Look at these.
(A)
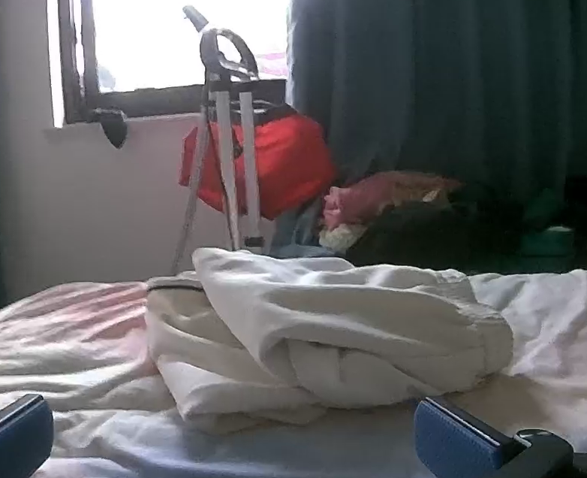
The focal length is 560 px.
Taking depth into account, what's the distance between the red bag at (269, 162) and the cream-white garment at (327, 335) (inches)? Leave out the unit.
38.5
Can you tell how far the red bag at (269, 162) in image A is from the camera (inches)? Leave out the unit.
57.6
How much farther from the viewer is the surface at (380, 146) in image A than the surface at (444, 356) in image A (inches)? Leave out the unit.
43.9
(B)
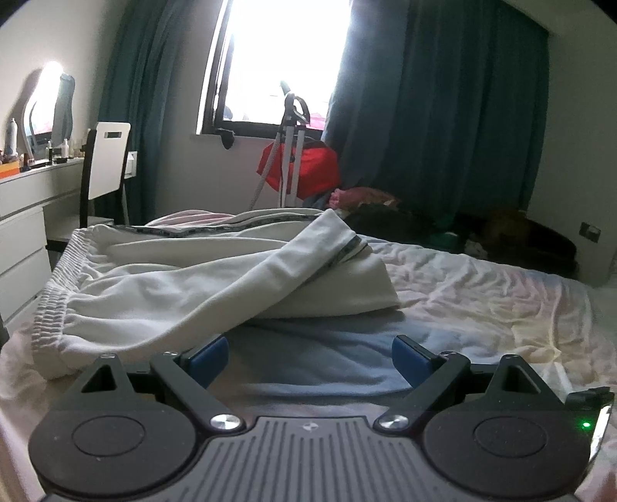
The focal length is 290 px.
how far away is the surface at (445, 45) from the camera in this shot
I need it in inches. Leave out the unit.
48.1
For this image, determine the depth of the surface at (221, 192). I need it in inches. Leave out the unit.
67.4
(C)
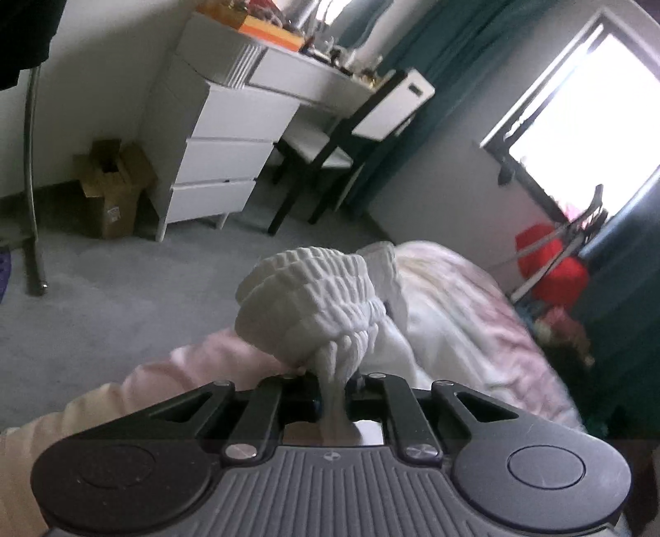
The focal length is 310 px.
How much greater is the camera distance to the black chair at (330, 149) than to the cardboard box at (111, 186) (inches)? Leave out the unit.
14.4
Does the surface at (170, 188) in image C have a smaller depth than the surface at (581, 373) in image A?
no
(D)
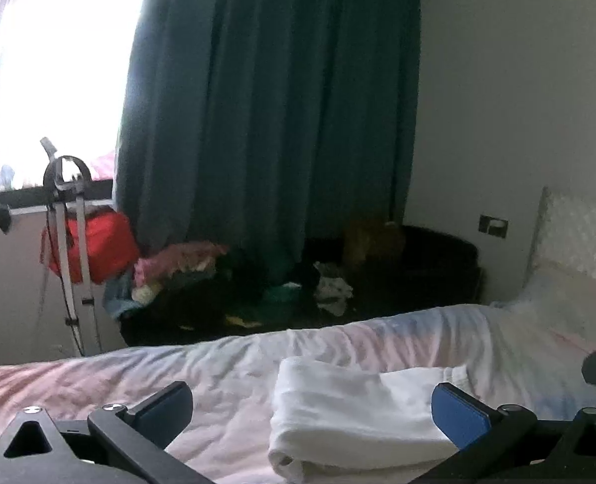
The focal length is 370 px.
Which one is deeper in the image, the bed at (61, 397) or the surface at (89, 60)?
surface at (89, 60)
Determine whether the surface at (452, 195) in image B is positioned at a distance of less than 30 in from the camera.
no
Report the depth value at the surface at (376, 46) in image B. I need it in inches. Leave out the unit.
50.1
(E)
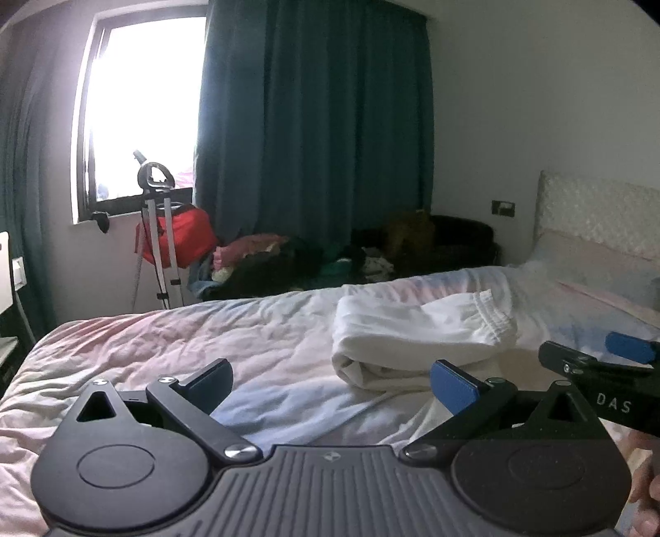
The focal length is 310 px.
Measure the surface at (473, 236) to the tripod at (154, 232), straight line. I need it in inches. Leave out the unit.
64.9
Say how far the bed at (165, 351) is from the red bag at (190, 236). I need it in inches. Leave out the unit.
36.5
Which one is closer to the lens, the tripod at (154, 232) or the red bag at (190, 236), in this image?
tripod
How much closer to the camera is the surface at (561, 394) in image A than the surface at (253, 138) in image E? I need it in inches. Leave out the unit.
39.2
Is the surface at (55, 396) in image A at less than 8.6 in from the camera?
no
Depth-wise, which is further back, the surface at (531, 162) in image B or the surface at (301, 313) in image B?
surface at (531, 162) in image B
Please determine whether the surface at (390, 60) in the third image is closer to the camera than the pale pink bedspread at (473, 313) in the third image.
no
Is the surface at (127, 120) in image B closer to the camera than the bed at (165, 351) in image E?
no
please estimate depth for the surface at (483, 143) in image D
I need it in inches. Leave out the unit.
62.0
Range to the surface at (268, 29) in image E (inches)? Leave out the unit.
53.0
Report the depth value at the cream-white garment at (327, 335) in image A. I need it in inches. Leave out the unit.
21.1
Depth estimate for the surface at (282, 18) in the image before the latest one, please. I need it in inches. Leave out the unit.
63.5
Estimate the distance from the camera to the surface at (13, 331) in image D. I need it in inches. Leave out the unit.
56.9
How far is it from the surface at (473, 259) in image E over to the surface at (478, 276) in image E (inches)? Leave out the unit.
21.7
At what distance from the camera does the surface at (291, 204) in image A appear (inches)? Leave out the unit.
59.5
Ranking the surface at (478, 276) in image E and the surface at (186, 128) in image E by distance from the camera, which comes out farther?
surface at (186, 128) in image E
